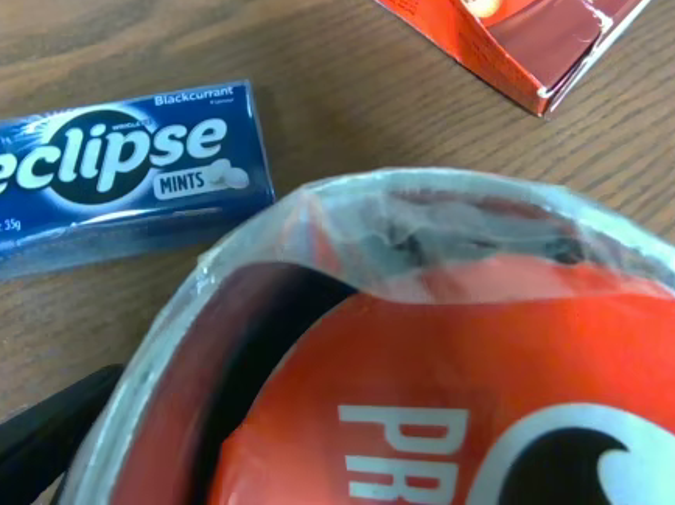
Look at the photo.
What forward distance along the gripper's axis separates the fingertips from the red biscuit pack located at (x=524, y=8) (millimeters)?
About 80 mm.

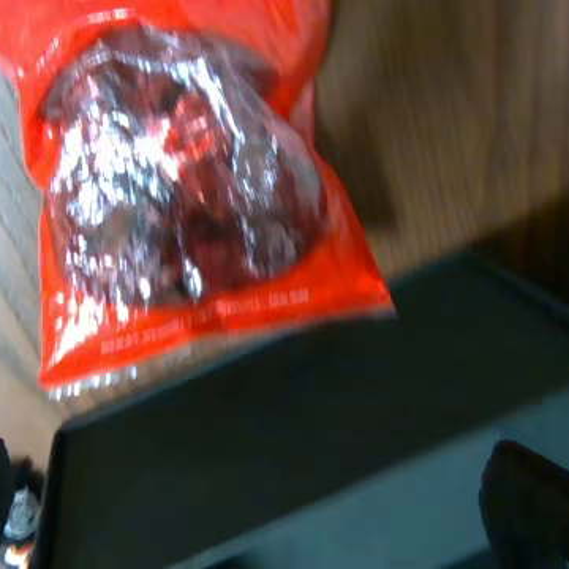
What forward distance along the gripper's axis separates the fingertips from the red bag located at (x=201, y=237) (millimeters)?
About 62 mm.

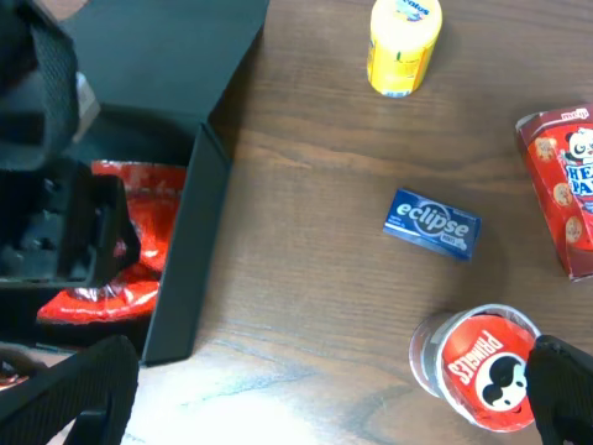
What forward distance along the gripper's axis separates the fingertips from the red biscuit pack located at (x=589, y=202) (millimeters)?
About 227 mm.

